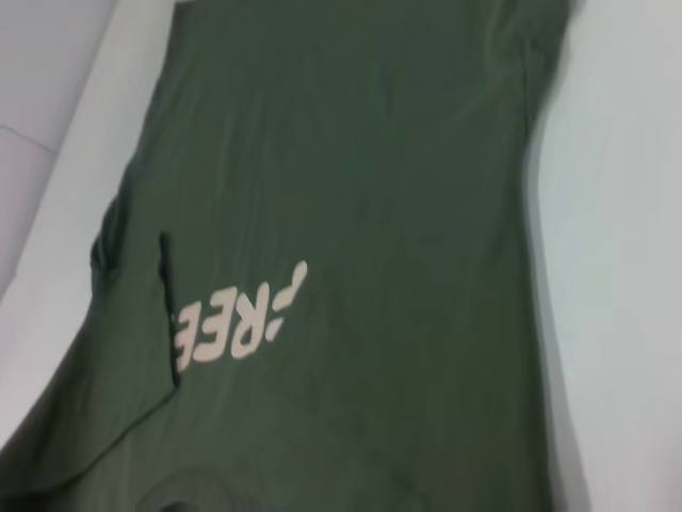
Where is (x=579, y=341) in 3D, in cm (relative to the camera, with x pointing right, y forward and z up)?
(9.0, 25.3, -3.2)

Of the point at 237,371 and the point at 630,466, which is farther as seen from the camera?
the point at 237,371

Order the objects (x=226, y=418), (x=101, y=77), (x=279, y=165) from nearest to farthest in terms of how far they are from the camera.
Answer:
(x=226, y=418)
(x=279, y=165)
(x=101, y=77)

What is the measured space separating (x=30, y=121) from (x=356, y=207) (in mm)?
861

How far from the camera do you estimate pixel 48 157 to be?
105.8 cm

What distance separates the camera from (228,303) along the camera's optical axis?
0.455 metres

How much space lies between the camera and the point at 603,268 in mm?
258

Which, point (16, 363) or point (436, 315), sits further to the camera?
point (16, 363)

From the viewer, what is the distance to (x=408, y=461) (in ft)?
0.929

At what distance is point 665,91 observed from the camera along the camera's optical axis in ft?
0.881

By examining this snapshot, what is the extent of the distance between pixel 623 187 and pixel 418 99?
0.156 meters

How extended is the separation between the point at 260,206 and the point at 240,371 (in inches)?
5.14

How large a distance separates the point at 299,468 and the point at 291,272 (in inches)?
4.97

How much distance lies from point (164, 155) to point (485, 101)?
43.1 cm

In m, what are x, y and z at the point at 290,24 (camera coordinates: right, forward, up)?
(-0.051, 0.585, 0.211)

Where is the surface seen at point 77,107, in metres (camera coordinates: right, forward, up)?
(-0.456, 1.103, 0.256)

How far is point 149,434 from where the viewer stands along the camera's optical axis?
0.456 meters

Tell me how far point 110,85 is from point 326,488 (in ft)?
2.794

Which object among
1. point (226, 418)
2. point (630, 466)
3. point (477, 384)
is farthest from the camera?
point (226, 418)

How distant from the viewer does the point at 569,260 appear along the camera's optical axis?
0.270m

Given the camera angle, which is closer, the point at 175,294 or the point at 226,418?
the point at 226,418

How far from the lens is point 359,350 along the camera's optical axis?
13.11 inches

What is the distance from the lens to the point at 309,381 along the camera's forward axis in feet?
1.157
